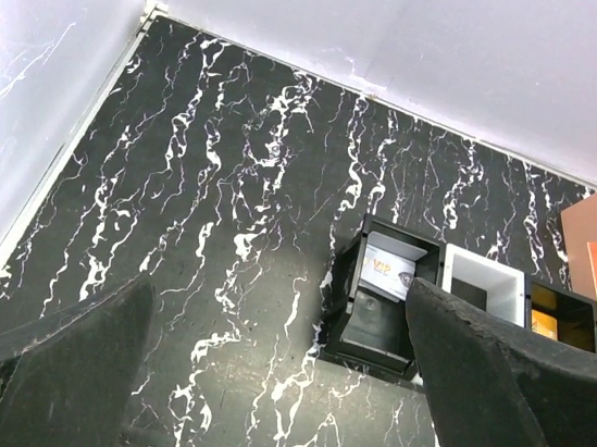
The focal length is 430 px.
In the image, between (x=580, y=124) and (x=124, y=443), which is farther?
(x=580, y=124)

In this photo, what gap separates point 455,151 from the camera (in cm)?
76.5

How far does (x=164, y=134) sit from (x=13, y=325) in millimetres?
314

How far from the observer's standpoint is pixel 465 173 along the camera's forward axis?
75.1cm

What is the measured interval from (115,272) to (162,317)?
0.080m

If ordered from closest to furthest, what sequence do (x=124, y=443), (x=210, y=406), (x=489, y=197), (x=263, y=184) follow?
(x=124, y=443)
(x=210, y=406)
(x=263, y=184)
(x=489, y=197)

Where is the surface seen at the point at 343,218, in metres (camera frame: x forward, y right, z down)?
(0.640, 0.066, -0.008)

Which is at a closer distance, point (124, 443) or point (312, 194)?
point (124, 443)

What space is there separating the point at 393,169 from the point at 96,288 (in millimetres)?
478

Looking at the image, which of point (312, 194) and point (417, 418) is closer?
point (417, 418)

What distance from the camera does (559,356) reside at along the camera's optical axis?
78 mm

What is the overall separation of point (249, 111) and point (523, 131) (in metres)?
0.501

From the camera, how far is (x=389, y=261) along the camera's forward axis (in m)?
0.606

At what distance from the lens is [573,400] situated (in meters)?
0.064

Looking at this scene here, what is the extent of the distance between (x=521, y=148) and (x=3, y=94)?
2.680ft

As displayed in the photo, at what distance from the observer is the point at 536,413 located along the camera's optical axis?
0.238 ft

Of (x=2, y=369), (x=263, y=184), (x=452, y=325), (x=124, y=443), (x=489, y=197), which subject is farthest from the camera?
(x=489, y=197)

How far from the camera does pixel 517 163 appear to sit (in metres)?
0.798

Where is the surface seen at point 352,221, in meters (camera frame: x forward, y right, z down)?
(0.643, 0.081, -0.003)

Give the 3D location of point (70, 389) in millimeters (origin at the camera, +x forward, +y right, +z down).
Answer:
(90, -50, 36)

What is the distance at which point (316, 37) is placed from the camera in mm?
716

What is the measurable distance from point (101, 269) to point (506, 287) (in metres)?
0.536

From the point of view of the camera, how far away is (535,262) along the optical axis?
2.333 feet
